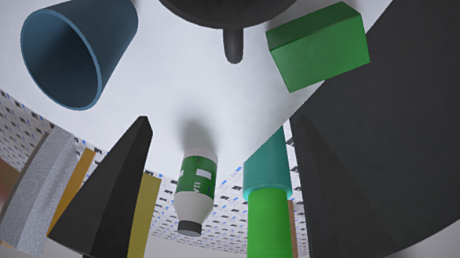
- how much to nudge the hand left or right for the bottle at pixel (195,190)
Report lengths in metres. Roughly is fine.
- Left 0.04m
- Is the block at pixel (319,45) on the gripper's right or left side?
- Right
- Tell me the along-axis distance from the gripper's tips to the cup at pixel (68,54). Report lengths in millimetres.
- Around 54mm
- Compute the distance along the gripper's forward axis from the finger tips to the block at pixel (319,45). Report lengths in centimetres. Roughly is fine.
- Around 5cm
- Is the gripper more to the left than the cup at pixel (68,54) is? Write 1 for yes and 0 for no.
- 0
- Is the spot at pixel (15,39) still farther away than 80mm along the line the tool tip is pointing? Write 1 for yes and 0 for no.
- 1
